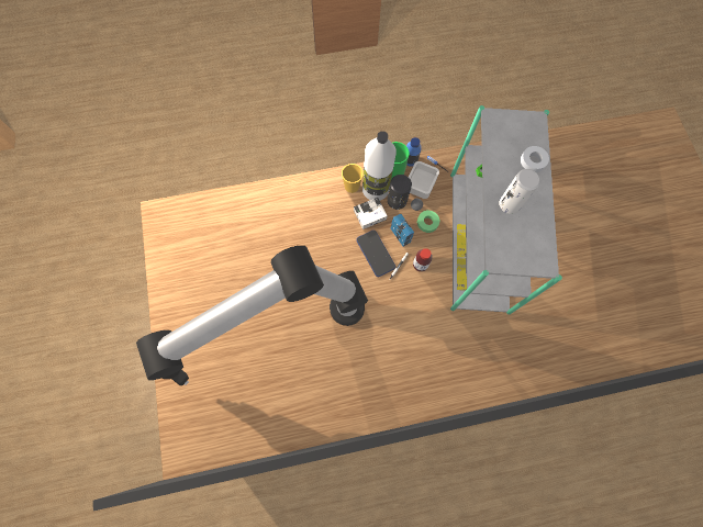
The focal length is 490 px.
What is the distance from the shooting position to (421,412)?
1393 mm

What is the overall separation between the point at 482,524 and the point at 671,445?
37.60 inches

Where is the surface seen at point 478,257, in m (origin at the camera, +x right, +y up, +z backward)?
(0.348, 0.017, -1.344)

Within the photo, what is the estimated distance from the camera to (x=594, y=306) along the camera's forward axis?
4.918 ft

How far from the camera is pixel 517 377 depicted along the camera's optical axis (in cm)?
142.8

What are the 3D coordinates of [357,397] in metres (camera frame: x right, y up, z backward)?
(0.017, -0.385, -1.402)

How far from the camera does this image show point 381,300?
58.86 inches

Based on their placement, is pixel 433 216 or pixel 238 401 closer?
pixel 238 401

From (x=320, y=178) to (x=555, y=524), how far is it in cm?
180.8

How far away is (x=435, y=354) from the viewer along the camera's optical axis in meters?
1.446

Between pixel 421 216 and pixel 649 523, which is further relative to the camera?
pixel 649 523

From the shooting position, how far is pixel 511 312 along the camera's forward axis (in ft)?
4.784

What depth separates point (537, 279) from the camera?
1524 mm

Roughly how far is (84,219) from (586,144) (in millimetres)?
2379

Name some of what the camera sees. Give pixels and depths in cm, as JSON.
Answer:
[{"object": "can", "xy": [399, 191], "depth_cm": 147.8}, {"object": "phone", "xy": [376, 253], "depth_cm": 153.5}]

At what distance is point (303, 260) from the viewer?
37.81 inches

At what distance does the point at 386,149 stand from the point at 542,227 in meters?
0.462

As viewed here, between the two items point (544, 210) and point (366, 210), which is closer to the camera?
point (544, 210)
